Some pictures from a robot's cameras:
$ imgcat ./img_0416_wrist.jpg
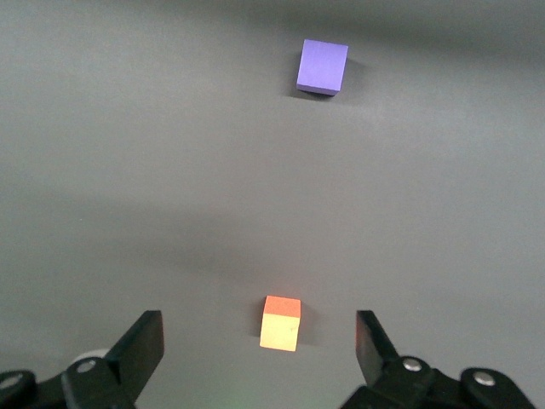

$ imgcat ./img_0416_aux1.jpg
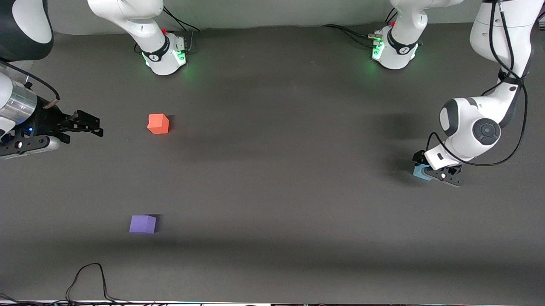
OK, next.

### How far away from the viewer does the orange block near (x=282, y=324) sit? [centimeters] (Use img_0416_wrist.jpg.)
53.9

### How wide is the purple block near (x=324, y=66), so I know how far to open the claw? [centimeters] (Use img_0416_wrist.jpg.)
6.4

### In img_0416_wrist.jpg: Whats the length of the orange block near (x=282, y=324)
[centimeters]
8.6

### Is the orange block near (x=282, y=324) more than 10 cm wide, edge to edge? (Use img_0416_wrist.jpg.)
No.

